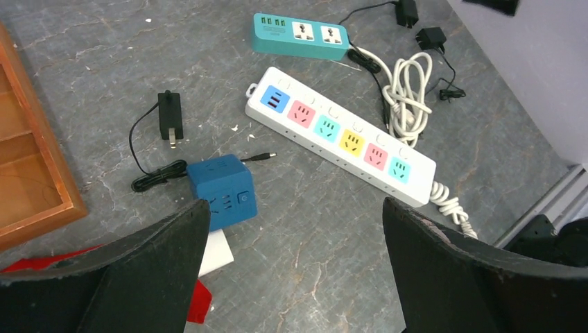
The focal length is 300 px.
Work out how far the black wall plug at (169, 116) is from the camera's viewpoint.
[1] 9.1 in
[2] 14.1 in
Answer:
2
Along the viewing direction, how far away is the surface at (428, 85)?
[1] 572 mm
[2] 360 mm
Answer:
1
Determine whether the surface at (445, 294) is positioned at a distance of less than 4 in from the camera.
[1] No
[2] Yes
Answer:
2
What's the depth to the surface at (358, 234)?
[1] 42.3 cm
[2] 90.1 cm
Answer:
1
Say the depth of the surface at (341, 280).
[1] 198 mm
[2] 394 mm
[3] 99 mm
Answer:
2
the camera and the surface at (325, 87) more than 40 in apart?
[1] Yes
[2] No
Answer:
2
